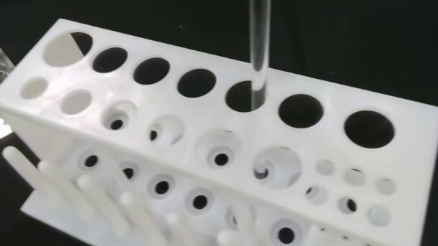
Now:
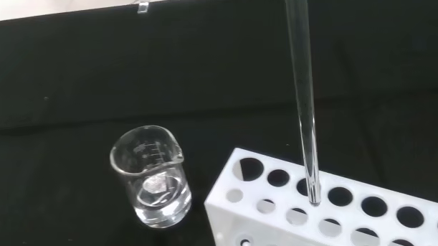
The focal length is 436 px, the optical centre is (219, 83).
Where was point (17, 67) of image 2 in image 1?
out of view
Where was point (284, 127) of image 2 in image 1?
[182, 4]
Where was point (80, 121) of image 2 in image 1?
out of view
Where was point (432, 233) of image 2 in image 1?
[334, 136]
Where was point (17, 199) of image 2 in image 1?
out of view
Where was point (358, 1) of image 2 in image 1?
out of view
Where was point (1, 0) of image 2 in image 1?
out of view
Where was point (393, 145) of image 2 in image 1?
[325, 21]
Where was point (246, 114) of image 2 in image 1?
out of view
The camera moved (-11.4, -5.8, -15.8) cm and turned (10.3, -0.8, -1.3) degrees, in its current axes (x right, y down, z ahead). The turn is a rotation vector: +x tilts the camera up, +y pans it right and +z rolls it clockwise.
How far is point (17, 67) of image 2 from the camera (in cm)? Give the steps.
Same point in image 1: out of view, so can't triangulate
Depth by eye ≈ 78.5 cm
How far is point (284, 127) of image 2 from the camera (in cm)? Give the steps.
Same point in image 1: (182, 4)
Lens distortion: small
With the camera's turn undone = (182, 4) rotated by (-10.3, 0.8, 1.3) degrees = (190, 83)
Parallax in x = 190 - 284 = -94 px
Pixels from centre = 190 - 219 = -29 px
Depth = (focal length · move right - pixels from centre · move ahead) / parallax = (436 · (-11.4) - (-29) · (-15.8)) / (-94) = (-4970.4 - 458.2) / (-94) = -5428.6 / (-94) = 57.8 cm
